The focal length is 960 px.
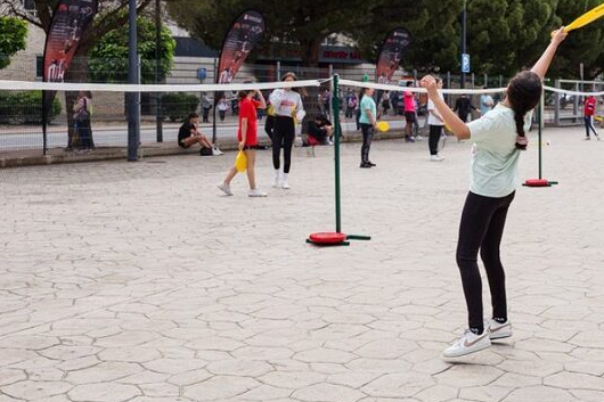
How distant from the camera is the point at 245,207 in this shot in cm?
1351

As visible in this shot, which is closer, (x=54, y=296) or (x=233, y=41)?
(x=54, y=296)

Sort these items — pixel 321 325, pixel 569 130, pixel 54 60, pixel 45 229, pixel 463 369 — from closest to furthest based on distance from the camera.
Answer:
pixel 463 369, pixel 321 325, pixel 45 229, pixel 54 60, pixel 569 130

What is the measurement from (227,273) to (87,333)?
2.19 meters

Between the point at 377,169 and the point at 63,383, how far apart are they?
1573 centimetres

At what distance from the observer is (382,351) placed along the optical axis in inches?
234

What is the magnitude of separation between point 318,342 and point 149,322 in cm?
132

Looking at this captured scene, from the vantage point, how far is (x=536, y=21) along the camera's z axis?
149 feet

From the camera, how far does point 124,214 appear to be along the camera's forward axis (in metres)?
13.0

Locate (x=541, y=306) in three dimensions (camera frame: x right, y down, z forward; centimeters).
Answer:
(180, 80, 712)

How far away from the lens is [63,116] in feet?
75.8

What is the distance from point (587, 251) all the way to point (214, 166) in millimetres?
12714

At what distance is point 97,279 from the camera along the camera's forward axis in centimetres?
838

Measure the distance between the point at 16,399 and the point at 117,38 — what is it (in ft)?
150

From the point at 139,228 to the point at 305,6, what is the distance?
22312 millimetres

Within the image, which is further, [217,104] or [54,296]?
[217,104]

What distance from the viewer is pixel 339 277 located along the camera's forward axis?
8.34 m

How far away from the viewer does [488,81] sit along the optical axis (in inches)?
1697

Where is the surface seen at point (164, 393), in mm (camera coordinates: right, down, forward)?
(-730, 1026, 5173)

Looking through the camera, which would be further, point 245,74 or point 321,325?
point 245,74

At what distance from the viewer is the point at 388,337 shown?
6253 millimetres

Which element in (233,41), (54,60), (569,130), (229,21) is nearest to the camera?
(54,60)

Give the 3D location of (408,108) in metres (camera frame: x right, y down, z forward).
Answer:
(3.54, -3.07, 31.56)
